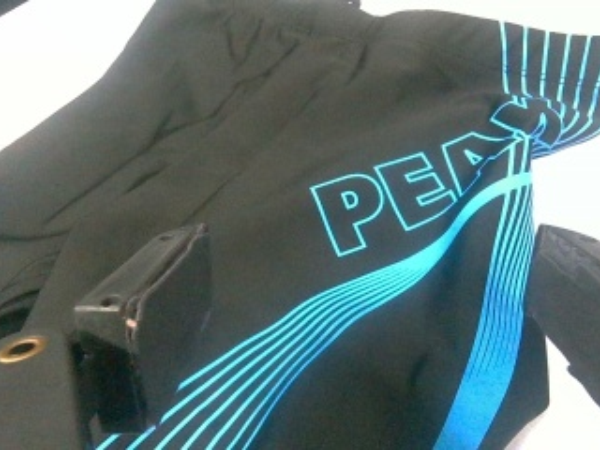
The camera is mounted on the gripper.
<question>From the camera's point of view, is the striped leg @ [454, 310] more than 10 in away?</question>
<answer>nope</answer>
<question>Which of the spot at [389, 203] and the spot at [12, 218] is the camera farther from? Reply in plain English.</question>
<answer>Out of the spot at [389, 203] and the spot at [12, 218], the one further from the camera is the spot at [12, 218].</answer>
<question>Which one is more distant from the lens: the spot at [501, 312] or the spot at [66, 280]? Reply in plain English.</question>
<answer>As for the spot at [501, 312] and the spot at [66, 280], the farther away is the spot at [66, 280].</answer>
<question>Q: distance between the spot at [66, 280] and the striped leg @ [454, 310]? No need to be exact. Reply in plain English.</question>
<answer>The segment joining the spot at [66, 280] and the striped leg @ [454, 310] has a length of 8 in.</answer>
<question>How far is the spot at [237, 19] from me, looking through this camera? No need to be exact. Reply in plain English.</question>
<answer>Looking through the camera, the spot at [237, 19] is about 12 in away.</answer>
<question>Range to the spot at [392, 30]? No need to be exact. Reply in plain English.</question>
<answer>From the viewpoint of this photo, the spot at [392, 30] is 10 in away.</answer>
